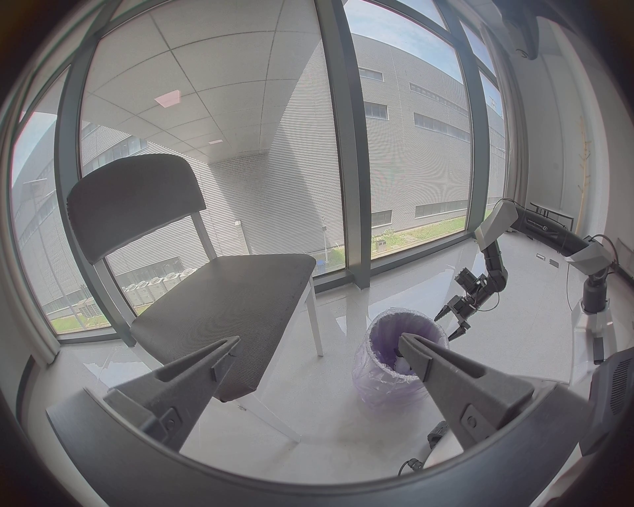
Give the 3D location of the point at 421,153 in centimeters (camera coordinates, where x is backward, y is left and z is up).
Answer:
(-92.7, -69.5, 67.0)

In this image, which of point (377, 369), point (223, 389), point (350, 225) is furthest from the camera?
point (350, 225)

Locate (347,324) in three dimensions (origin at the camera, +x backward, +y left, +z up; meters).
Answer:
(-0.753, -0.143, -0.326)

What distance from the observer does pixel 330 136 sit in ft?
2.436

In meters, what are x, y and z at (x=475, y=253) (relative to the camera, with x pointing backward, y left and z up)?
(-1.104, -1.310, 0.008)

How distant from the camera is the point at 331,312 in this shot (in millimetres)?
841

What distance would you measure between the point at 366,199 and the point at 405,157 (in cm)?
48.9

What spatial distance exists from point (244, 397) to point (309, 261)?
12.53 inches

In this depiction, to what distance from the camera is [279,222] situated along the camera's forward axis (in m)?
0.836

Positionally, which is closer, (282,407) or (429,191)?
(282,407)

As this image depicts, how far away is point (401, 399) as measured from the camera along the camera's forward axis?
0.303 m

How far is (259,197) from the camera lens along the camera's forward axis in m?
0.757

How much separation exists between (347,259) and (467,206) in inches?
53.79

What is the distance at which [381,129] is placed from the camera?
79.4cm

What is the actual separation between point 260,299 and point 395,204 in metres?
1.016

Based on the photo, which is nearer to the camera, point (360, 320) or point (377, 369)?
point (377, 369)

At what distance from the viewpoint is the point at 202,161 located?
589 millimetres

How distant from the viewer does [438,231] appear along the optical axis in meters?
1.242

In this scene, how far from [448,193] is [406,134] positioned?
2.085ft

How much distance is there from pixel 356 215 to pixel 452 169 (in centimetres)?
104.9

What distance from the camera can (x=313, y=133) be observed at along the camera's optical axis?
715 millimetres

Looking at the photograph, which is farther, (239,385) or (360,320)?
(360,320)

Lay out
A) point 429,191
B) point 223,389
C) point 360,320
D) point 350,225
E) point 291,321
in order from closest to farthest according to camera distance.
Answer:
point 223,389 → point 291,321 → point 360,320 → point 350,225 → point 429,191
